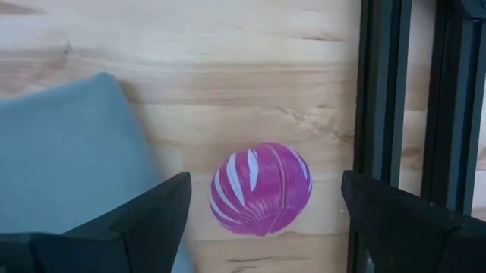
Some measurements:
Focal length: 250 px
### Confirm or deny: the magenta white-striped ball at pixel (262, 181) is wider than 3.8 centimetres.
yep

